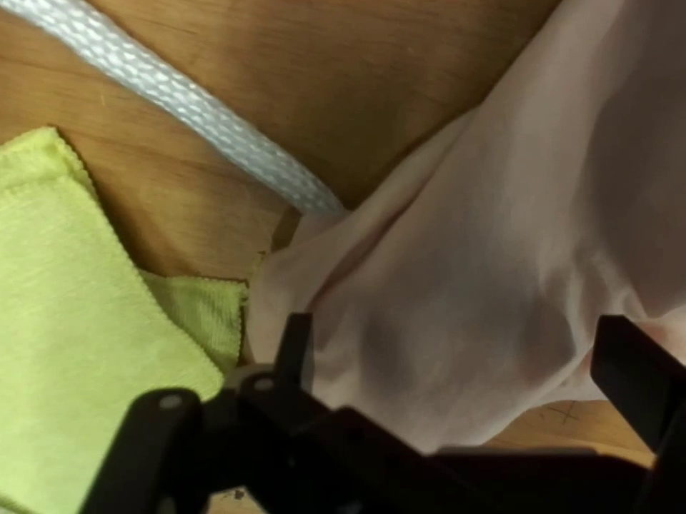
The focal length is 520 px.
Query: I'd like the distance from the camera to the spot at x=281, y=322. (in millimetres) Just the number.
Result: 177
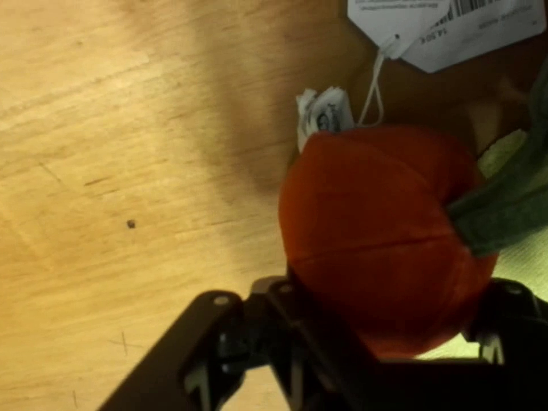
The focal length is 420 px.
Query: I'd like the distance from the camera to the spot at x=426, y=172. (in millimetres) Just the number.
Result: 125
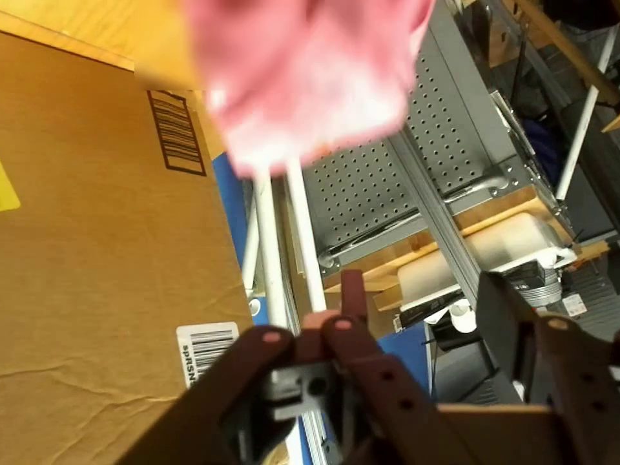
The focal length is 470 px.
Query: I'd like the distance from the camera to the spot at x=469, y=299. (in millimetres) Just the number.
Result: 889
